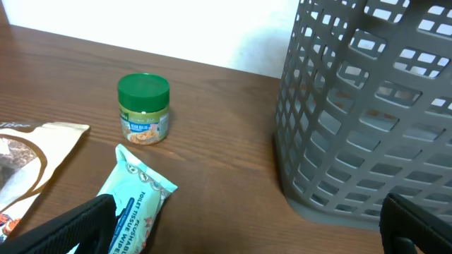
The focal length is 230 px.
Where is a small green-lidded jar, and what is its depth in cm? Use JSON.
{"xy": [143, 87], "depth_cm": 29.7}
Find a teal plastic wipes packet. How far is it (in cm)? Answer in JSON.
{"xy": [140, 189], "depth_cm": 22.4}
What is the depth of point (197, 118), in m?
0.41
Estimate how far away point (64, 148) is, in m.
0.28
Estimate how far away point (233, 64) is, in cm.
60.5
